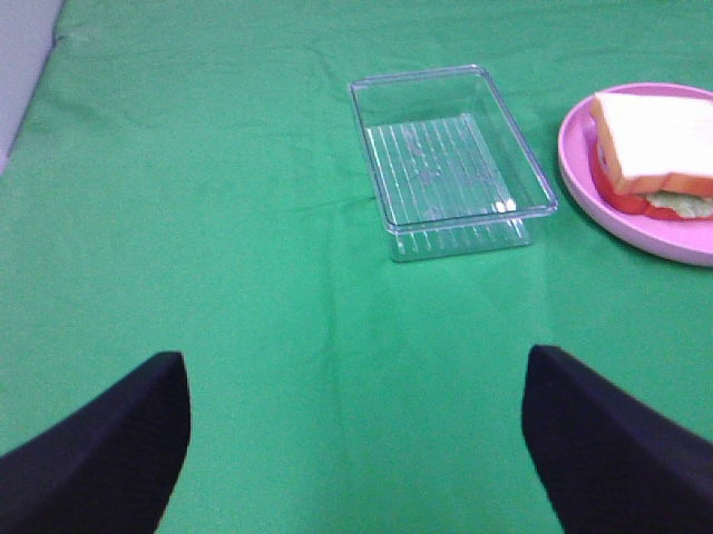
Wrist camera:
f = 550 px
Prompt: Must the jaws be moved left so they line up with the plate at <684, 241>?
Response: no

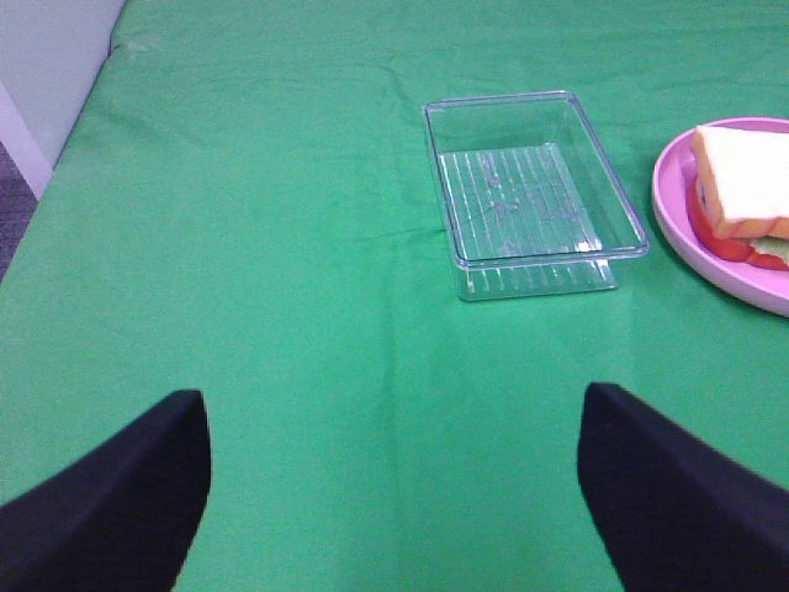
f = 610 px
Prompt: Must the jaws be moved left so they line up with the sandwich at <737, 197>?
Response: no

